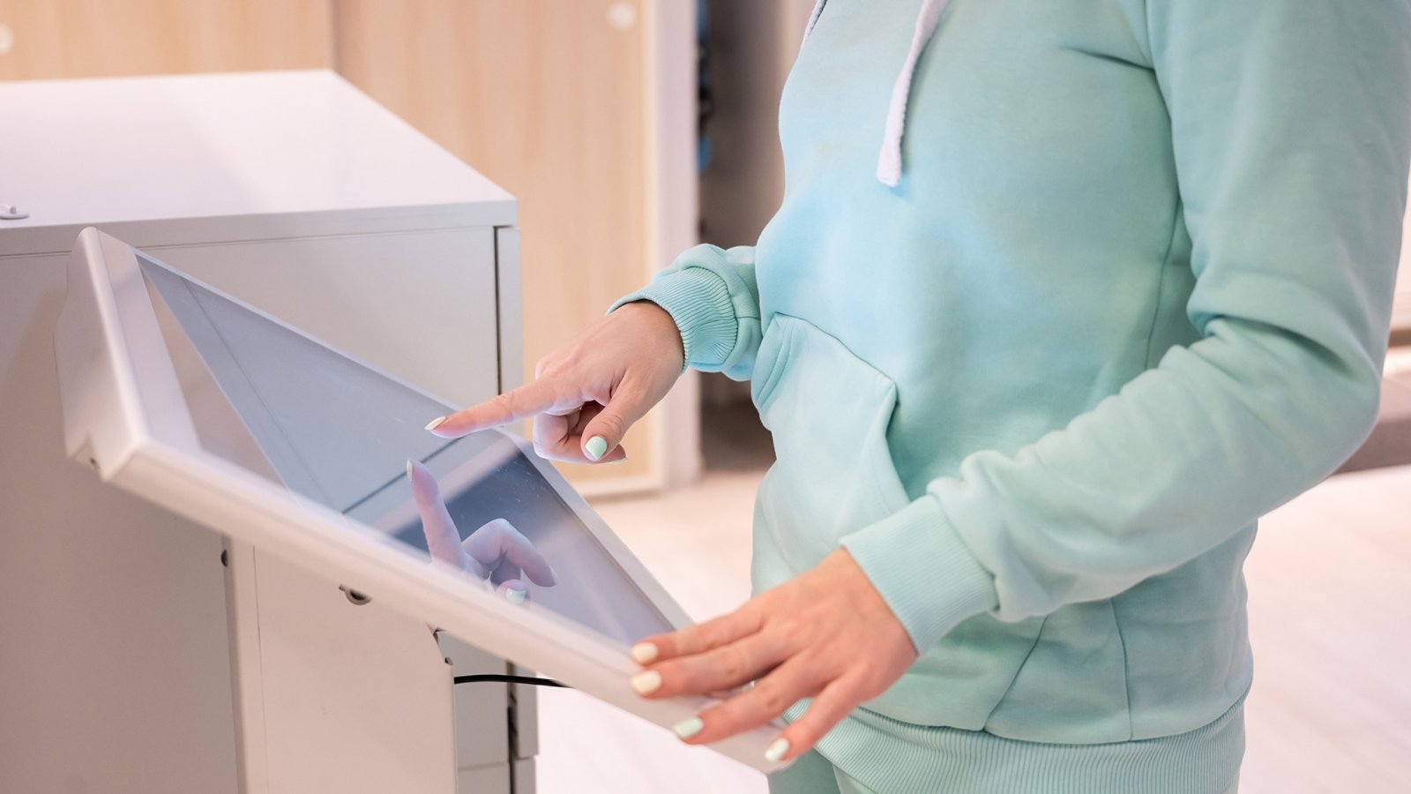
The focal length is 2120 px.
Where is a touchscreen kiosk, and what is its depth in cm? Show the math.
Location: (349, 478)
Endpoints: (67, 314), (778, 726)
Span in the image = sqrt((778 - 67)**2 + (726 - 314)**2) = 822 px
True span ~ 49.3 cm
Distance from the camera = focal length * true span / span in the image = 2120 * 49.3 / 822 = 127.1 cm
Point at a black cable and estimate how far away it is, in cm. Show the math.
Location: (508, 680)
Endpoints: (451, 678), (571, 687)
Span in the image = sqrt((571 - 451)**2 + (687 - 678)**2) = 120 px
True span ~ 9.1 cm
Distance from the camera = focal length * true span / span in the image = 2120 * 9.1 / 120 = 160.8 cm
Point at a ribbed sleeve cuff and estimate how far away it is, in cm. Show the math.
Location: (923, 571)
Endpoints: (878, 521), (966, 617)
Span in the image = sqrt((966 - 878)**2 + (617 - 521)**2) = 130 px
True span ~ 7.5 cm
Distance from the camera = focal length * true span / span in the image = 2120 * 7.5 / 130 = 122.3 cm
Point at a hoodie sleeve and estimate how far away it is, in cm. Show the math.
Location: (710, 307)
Endpoints: (683, 253), (747, 378)
Span in the image = sqrt((747 - 683)**2 + (378 - 253)**2) = 140 px
True span ~ 11.0 cm
Distance from the camera = focal length * true span / span in the image = 2120 * 11.0 / 140 = 166.6 cm
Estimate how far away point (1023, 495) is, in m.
1.223
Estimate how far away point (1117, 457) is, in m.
1.221
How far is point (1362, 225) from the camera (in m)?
1.196
